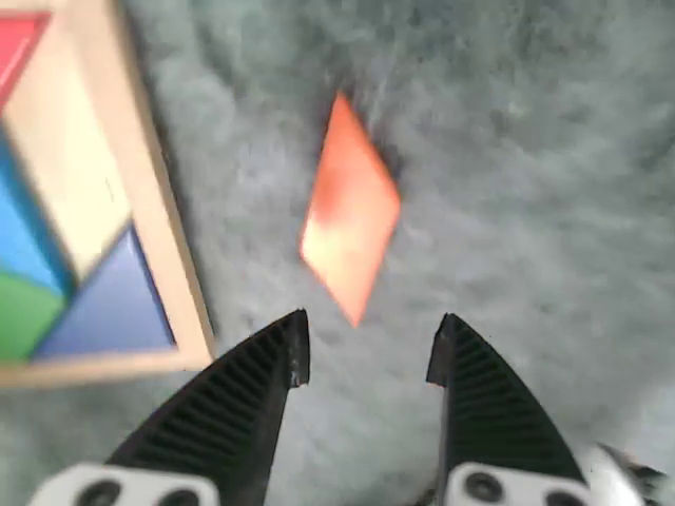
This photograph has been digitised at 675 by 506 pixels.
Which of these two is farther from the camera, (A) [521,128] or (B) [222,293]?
(B) [222,293]

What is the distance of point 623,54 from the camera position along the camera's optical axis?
131 mm

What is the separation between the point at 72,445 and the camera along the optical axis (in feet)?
0.651

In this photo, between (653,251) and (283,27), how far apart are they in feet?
0.478

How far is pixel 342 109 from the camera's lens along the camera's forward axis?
0.407ft

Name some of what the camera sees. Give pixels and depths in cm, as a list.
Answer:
- tray [158,241]: 13.9 cm
- mat [548,125]: 14.0 cm

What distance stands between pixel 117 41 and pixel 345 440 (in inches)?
7.02

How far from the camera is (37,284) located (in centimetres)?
14.1

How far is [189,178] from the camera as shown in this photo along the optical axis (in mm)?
139

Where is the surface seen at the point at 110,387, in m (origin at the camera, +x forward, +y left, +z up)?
(0.183, 0.091, -0.051)

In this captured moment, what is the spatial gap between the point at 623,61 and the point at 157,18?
12.3 centimetres

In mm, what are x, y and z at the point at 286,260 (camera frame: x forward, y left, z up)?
(158, 21, -3)

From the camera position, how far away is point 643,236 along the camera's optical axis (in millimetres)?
166

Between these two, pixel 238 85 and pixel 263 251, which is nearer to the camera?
pixel 238 85

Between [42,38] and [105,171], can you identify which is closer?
[42,38]

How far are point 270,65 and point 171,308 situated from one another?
0.081 meters

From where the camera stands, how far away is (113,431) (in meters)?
0.197

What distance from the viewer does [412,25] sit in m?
0.121
